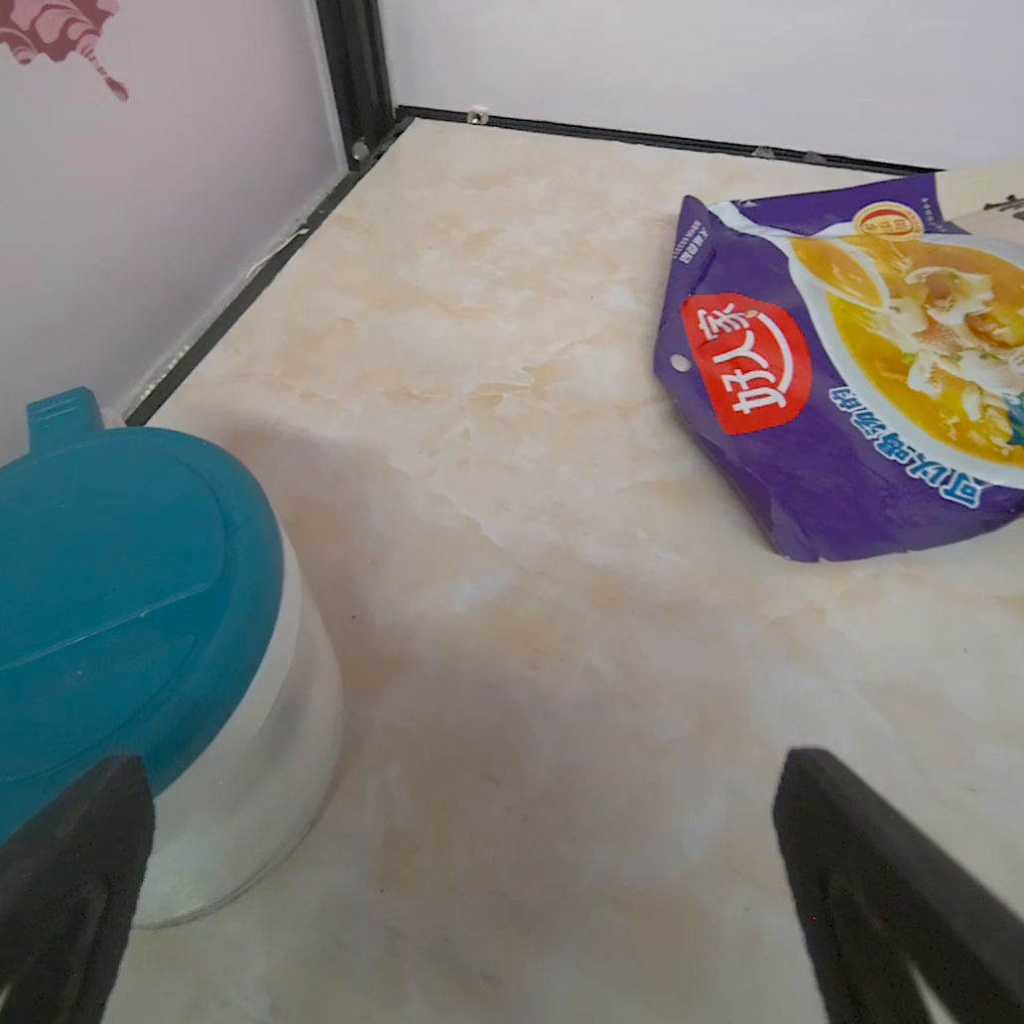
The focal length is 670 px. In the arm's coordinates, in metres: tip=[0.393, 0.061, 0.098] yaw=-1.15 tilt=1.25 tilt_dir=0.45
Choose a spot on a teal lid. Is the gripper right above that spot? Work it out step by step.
Teal lid: pixel (59, 631)
Where the gripper would land: (481, 929)
Gap right in the image ≈ -0.074 m
Gap up in the image ≈ 0.032 m
Image right, in the arm's axes = (cos(yaw), sin(yaw)) = (cos(-1.15), sin(-1.15)) = (0.408, -0.913)
Image up, in the arm's axes = (-sin(yaw), cos(yaw)) = (0.913, 0.408)
Move = gap right × image right + gap up × image up = -0.074 × (0.408, -0.913) + 0.032 × (0.913, 0.408) = (-0.001, 0.081) m
Target = tip + move = (0.393, 0.061) + (-0.001, 0.081) = (0.392, 0.142) m
Length of the move = √((-0.001)² + 0.081²) = 0.081 m
Lined up (within 0.02 m)? 0.081 ≥ 0.02, so no
